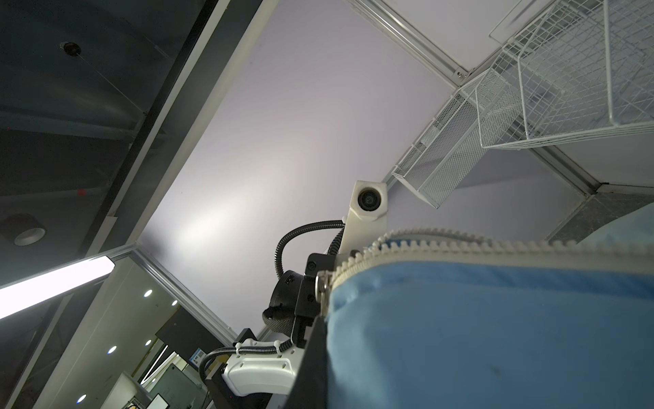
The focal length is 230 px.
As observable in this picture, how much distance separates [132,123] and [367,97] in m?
2.582

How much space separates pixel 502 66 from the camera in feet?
1.415

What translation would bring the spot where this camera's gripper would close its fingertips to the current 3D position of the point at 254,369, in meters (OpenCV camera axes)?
(-0.109, 0.183, 0.236)

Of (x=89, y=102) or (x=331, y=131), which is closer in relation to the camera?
(x=331, y=131)

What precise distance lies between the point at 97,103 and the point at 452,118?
9.080 feet

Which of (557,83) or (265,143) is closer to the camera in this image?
(557,83)

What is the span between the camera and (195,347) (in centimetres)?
81.2

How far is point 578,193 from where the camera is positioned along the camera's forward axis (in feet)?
1.914

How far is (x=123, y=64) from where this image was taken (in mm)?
2074

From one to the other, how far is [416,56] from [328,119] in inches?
10.85

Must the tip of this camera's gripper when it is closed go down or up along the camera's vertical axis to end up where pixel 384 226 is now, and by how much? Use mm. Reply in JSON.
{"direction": "up", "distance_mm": 26}

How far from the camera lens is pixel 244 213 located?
734mm

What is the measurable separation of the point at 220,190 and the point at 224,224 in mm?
105

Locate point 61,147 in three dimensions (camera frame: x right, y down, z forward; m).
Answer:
(-2.180, -0.372, 1.854)

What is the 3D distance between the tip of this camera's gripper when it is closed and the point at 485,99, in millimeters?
533

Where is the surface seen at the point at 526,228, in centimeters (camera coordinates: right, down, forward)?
(52.4, 7.9, 61.3)

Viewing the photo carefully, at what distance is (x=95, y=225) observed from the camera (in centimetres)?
198.8

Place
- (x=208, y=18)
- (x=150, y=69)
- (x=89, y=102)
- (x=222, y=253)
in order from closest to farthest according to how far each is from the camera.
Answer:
(x=222, y=253), (x=208, y=18), (x=89, y=102), (x=150, y=69)

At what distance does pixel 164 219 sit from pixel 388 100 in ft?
2.657

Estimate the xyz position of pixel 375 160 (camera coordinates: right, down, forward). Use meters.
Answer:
(0.129, -0.100, 0.659)

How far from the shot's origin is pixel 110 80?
2.044m

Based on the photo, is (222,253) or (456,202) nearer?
(456,202)

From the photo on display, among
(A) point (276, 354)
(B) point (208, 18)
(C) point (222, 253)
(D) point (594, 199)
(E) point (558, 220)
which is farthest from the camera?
(B) point (208, 18)

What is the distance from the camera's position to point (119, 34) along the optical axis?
1.940m

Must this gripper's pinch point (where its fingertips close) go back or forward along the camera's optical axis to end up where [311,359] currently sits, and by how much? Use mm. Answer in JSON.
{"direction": "back", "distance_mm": 23}

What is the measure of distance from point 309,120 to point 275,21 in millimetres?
279

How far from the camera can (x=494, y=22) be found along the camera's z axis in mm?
404
